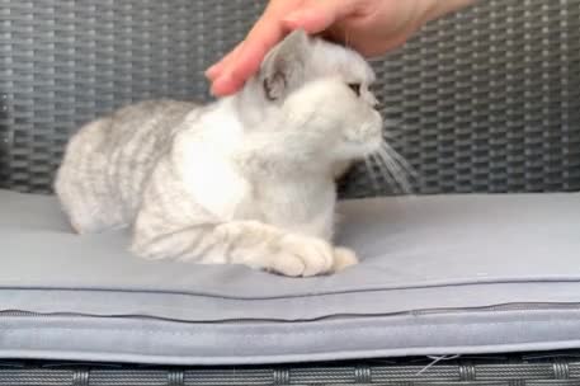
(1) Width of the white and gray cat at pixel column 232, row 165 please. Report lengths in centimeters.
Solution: The white and gray cat at pixel column 232, row 165: about 15 centimetres.
